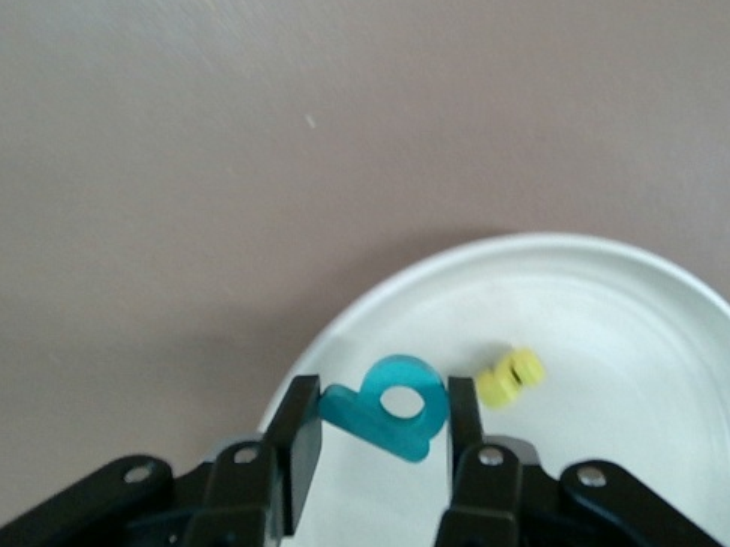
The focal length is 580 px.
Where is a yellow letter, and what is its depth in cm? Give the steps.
Position in the image: (511, 376)
Opposite edges: (497, 362), (519, 393)
Size in pixels = sqrt((519 - 497)**2 + (393 - 362)**2) = 38 px
Real size ~ 1.3 cm
Distance from the camera = focal length * real size / size in pixels = 580 * 1.3 / 38 = 19.8 cm
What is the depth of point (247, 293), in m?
0.204
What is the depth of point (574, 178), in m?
0.219
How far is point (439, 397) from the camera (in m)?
0.151
